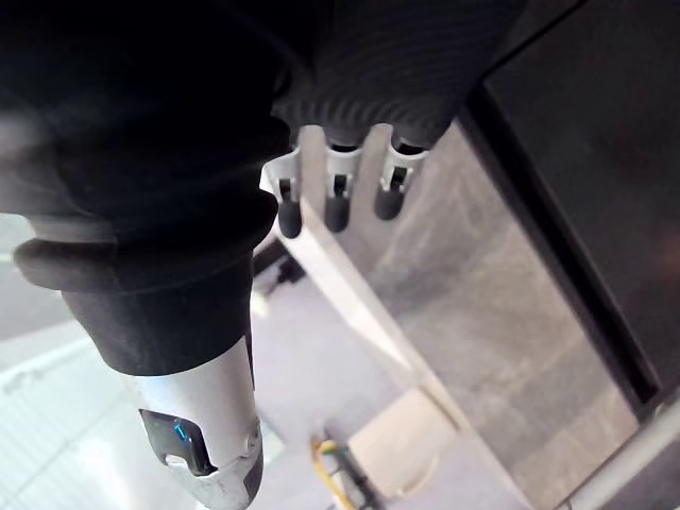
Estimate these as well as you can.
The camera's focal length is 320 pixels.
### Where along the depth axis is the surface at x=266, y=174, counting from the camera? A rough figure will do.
14 centimeters

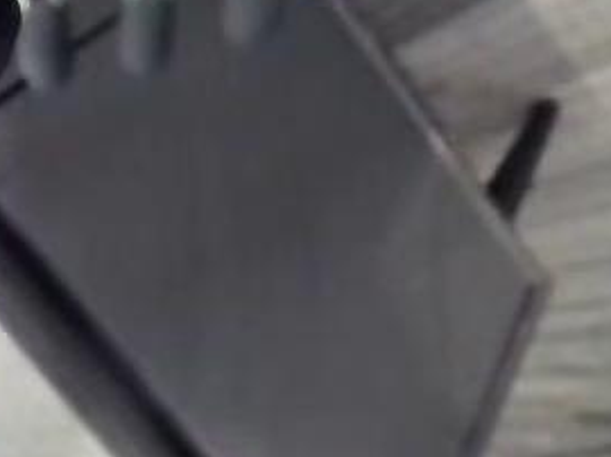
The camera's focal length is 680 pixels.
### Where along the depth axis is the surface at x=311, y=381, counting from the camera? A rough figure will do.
45 centimeters

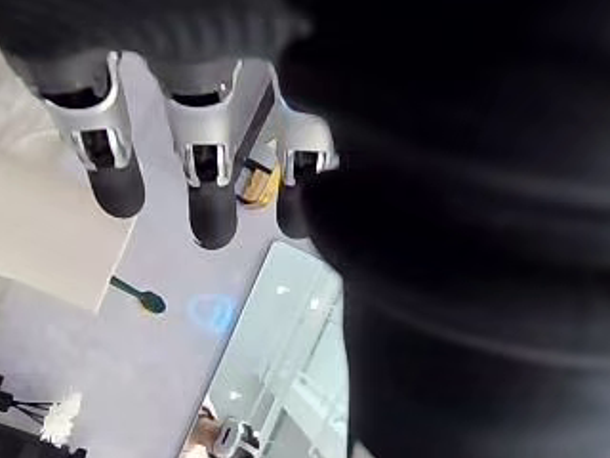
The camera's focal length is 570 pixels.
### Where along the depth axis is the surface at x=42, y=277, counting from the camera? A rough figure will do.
34 centimeters

